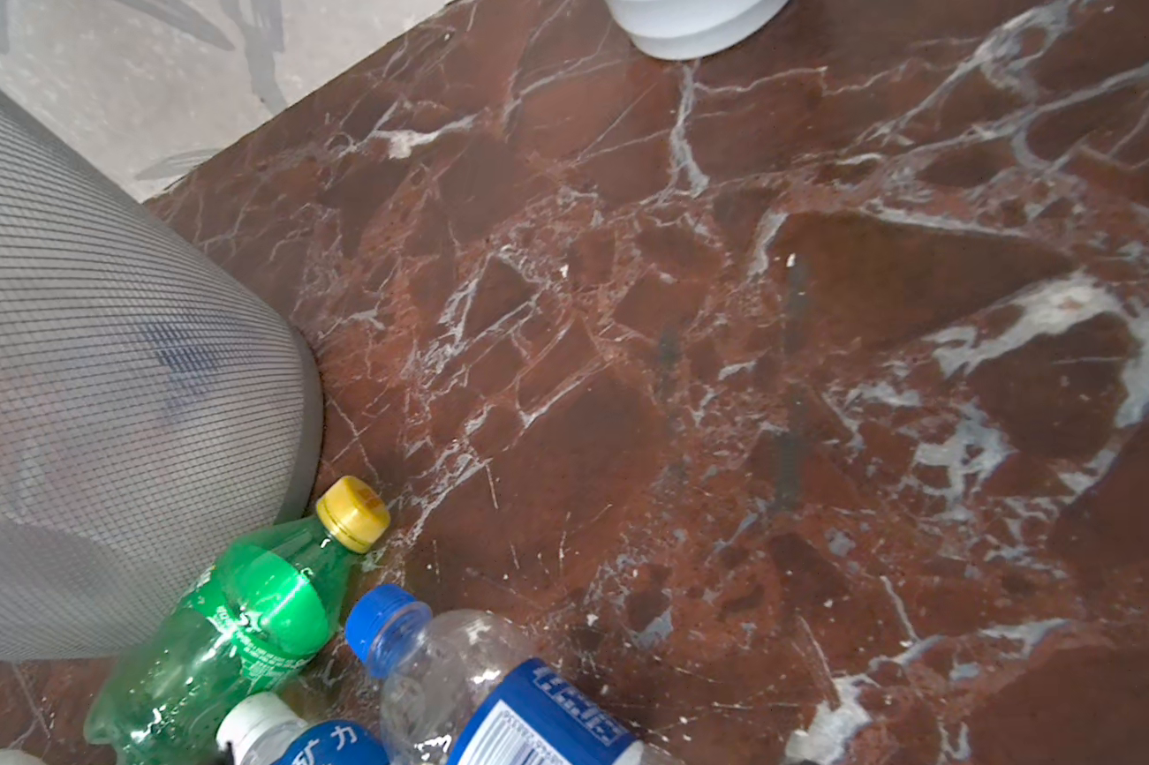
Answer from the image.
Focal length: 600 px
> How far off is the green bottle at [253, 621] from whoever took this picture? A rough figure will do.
Relative to the camera, the green bottle at [253, 621] sits at a depth of 10 inches.
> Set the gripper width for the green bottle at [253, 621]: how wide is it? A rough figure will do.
A grasp on the green bottle at [253, 621] requires a jaw opening of about 2 inches.
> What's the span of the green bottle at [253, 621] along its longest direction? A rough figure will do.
The longest visible dimension of the green bottle at [253, 621] is 6 inches.
